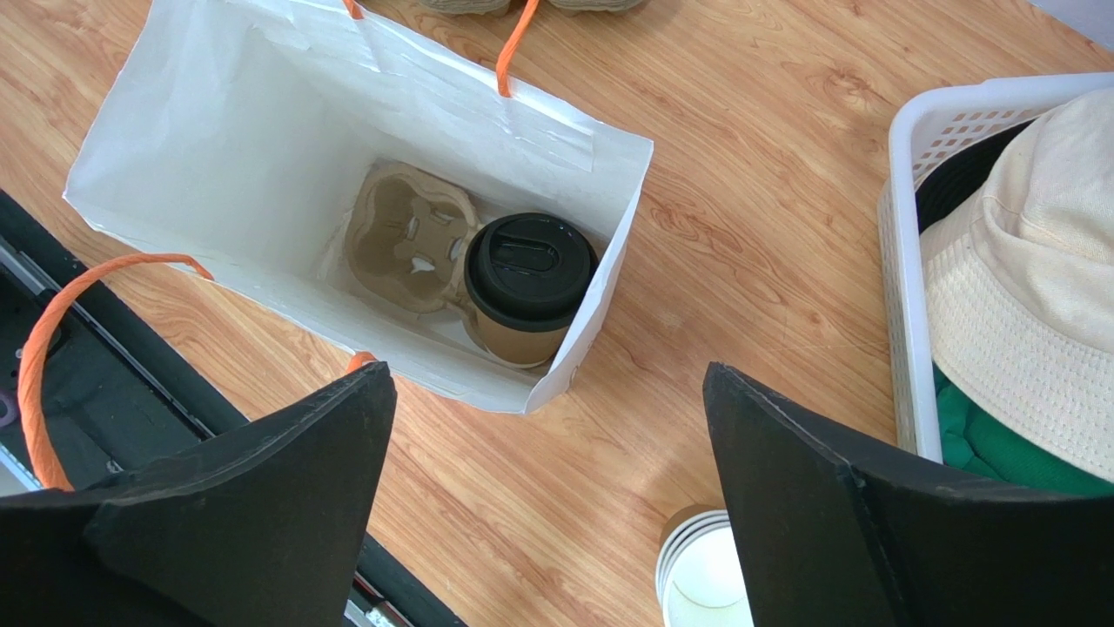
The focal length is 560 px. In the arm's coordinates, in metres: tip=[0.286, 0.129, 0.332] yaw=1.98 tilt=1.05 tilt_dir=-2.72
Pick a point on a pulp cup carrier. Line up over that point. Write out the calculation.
Pulp cup carrier: pixel (408, 235)
Spot straight below the gripper: (566, 397)
Offset right in the picture ≈ -0.134 m
Offset up in the picture ≈ 0.138 m
Picture right, in the arm's axes = (cos(yaw), sin(yaw)) = (cos(1.98), sin(1.98)) = (-0.398, 0.917)
Picture up, in the arm's axes = (-sin(yaw), cos(yaw)) = (-0.917, -0.398)
Move = offset right × picture right + offset up × picture up = -0.134 × (-0.398, 0.917) + 0.138 × (-0.917, -0.398) = (-0.073, -0.178) m
Goal = tip + move = (0.286, 0.129) + (-0.073, -0.178) = (0.213, -0.049) m
Distance to move = √((-0.073)² + (-0.178)²) = 0.192 m
Lined up before moving (within 0.02 m)? 0.192 ≥ 0.02, so no
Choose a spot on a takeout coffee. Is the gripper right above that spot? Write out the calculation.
Takeout coffee: pixel (530, 287)
Spot straight below the gripper: (566, 397)
Offset right in the picture ≈ -0.019 m
Offset up in the picture ≈ 0.064 m
Picture right, in the arm's axes = (cos(yaw), sin(yaw)) = (cos(1.98), sin(1.98)) = (-0.398, 0.917)
Picture up, in the arm's axes = (-sin(yaw), cos(yaw)) = (-0.917, -0.398)
Move = offset right × picture right + offset up × picture up = -0.019 × (-0.398, 0.917) + 0.064 × (-0.917, -0.398) = (-0.051, -0.043) m
Goal = tip + move = (0.286, 0.129) + (-0.051, -0.043) = (0.235, 0.086) m
Distance to move = √((-0.051)² + (-0.043)²) = 0.067 m
Lined up (within 0.02 m)? 0.067 ≥ 0.02, so no
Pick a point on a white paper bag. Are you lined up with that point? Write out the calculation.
White paper bag: pixel (235, 118)
Spot straight below the gripper: (566, 397)
Offset right in the picture ≈ -0.165 m
Offset up in the picture ≈ 0.138 m
Picture right, in the arm's axes = (cos(yaw), sin(yaw)) = (cos(1.98), sin(1.98)) = (-0.398, 0.917)
Picture up, in the arm's axes = (-sin(yaw), cos(yaw)) = (-0.917, -0.398)
Move = offset right × picture right + offset up × picture up = -0.165 × (-0.398, 0.917) + 0.138 × (-0.917, -0.398) = (-0.061, -0.206) m
Goal = tip + move = (0.286, 0.129) + (-0.061, -0.206) = (0.225, -0.077) m
Distance to move = √((-0.061)² + (-0.206)²) = 0.215 m
Lined up (within 0.02 m)? 0.215 ≥ 0.02, so no
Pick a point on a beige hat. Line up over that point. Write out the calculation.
Beige hat: pixel (1033, 287)
Spot straight below the gripper: (566, 397)
Offset right in the picture ≈ 0.264 m
Offset up in the picture ≈ 0.055 m
Picture right, in the arm's axes = (cos(yaw), sin(yaw)) = (cos(1.98), sin(1.98)) = (-0.398, 0.917)
Picture up, in the arm's axes = (-sin(yaw), cos(yaw)) = (-0.917, -0.398)
Move = offset right × picture right + offset up × picture up = 0.264 × (-0.398, 0.917) + 0.055 × (-0.917, -0.398) = (-0.156, 0.220) m
Goal = tip + move = (0.286, 0.129) + (-0.156, 0.220) = (0.130, 0.349) m
Distance to move = √((-0.156)² + 0.220²) = 0.270 m
Lined up before moving (within 0.02 m)? 0.270 ≥ 0.02, so no
